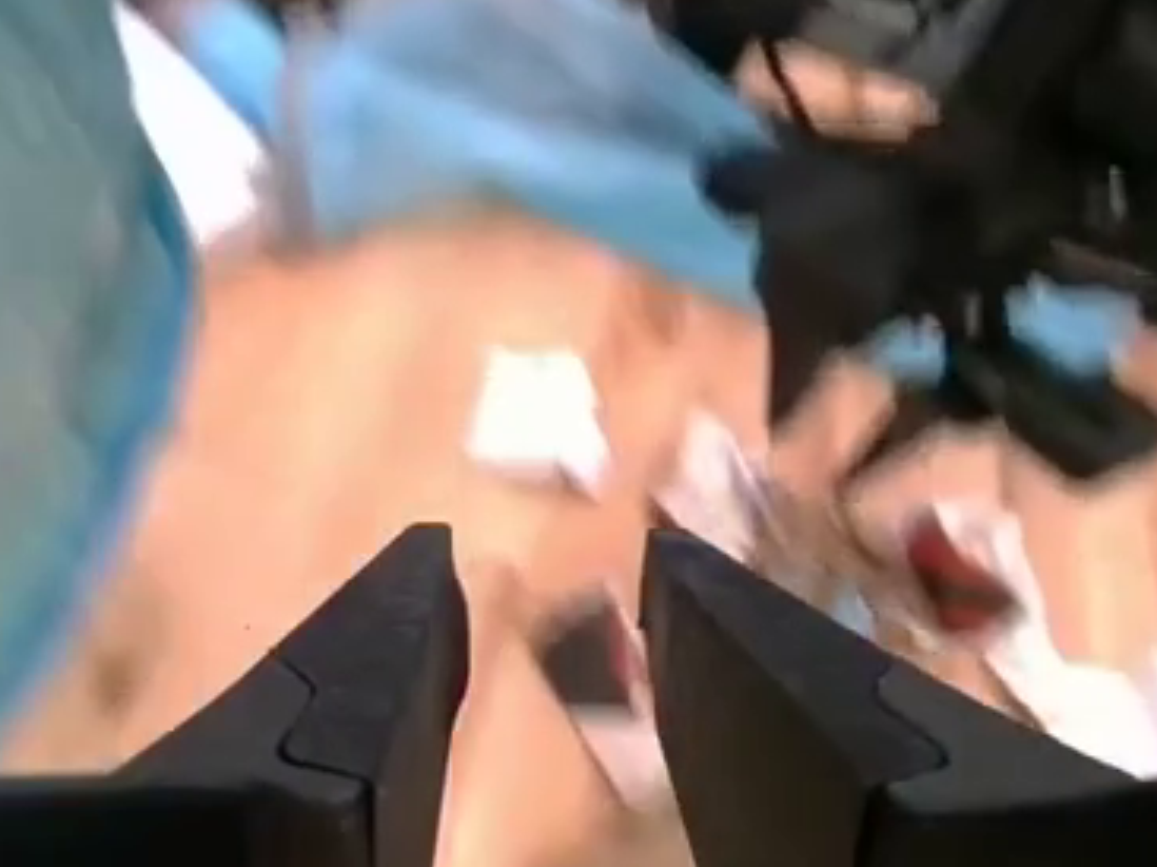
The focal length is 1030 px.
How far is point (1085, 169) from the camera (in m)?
0.295
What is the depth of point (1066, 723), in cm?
44.5
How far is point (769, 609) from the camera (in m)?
0.084
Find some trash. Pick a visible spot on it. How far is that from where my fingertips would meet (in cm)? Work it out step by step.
Where the fingertips would meet: pixel (555, 580), depth ≈ 11.0 cm
Trash: pixel (532, 438), depth ≈ 50.1 cm
Ahead = object depth - fingertip depth = 50.1 - 11.0 = 39.1 cm
Right of the fingertips ≈ 2.5 cm
Down from the fingertips ≈ -0.1 cm
Straight-line distance = √(ahead² + right² + down²) = √(39.1² + 2.5² + (-0.1)²) = 39.2 cm
